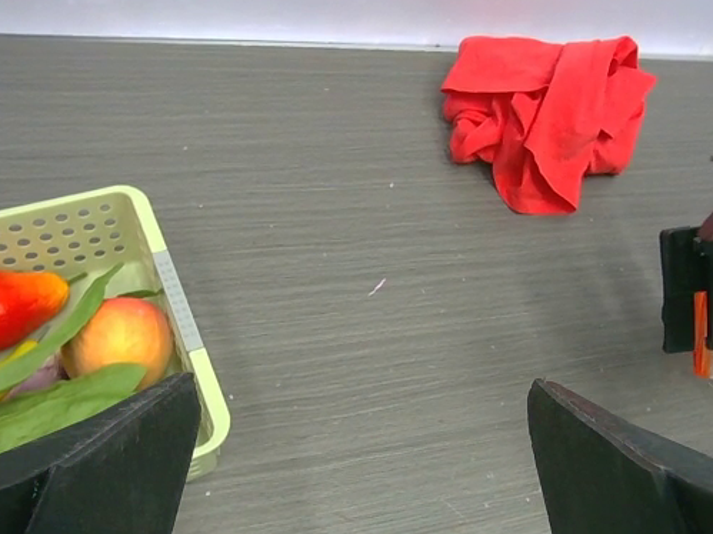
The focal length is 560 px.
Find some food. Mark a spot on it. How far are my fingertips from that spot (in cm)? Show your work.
Where the fingertips would meet: at (362, 387), depth: about 14.9 cm
Food: at (3, 306), depth: about 37.6 cm
Forward = object depth - fingertip depth = 37.6 - 14.9 = 22.7 cm
Right of the fingertips: about -24.7 cm
Down from the fingertips: about -2.9 cm
Distance = sqrt(forward^2 + right^2 + down^2) = sqrt(22.7^2 + (-24.7)^2 + (-2.9)^2) = 33.7 cm
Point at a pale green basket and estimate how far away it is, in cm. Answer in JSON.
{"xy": [159, 260], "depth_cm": 37.4}
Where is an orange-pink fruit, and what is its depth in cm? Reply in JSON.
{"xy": [123, 336], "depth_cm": 35.9}
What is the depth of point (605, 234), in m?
0.580
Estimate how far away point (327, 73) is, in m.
0.621
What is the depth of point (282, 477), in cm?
40.3
